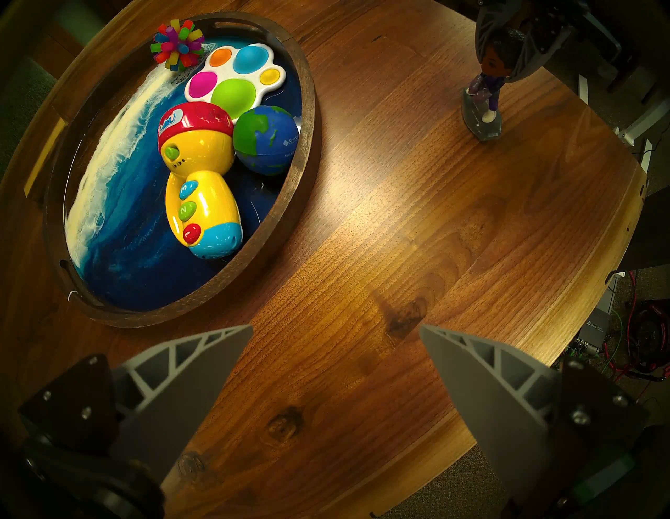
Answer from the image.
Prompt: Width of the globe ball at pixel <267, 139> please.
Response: 2.2 inches.

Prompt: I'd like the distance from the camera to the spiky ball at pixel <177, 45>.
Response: 10.4 inches.

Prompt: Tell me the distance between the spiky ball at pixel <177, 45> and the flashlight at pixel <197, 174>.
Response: 8.5 inches.

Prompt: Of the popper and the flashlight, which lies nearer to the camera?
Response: The flashlight.

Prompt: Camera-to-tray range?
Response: 9.3 inches.

